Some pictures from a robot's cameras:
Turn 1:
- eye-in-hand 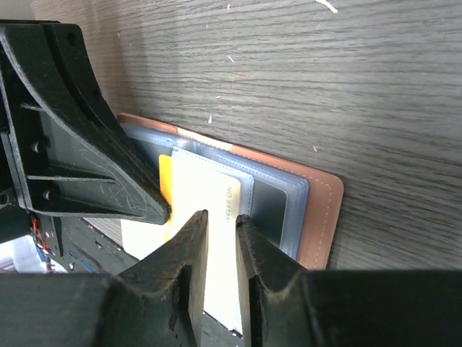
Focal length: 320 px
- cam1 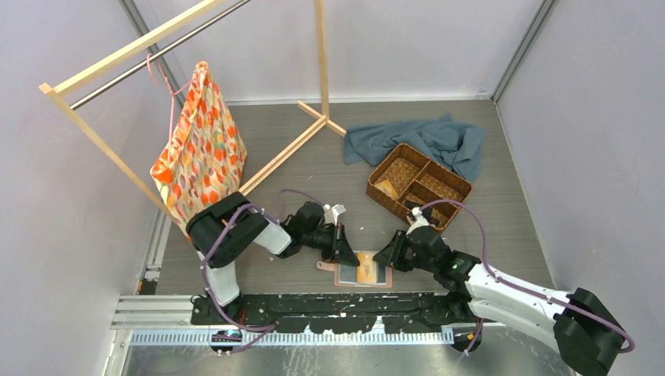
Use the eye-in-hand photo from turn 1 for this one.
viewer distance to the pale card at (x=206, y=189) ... 0.161 m
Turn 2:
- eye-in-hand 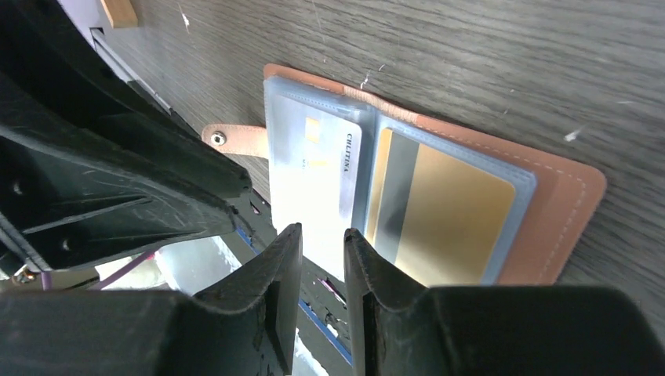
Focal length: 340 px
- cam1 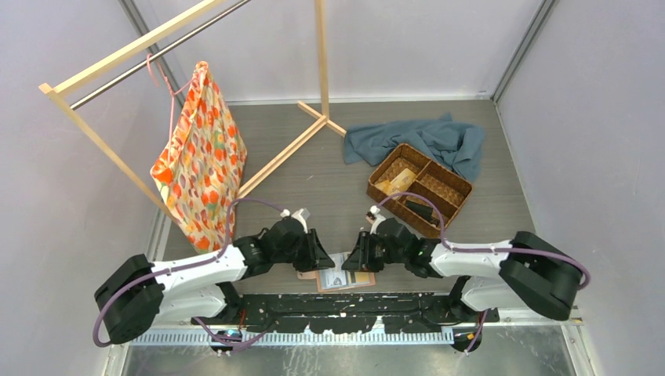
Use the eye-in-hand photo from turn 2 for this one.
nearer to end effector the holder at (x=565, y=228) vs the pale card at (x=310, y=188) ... the pale card
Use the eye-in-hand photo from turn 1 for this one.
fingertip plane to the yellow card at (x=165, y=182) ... 0.033 m
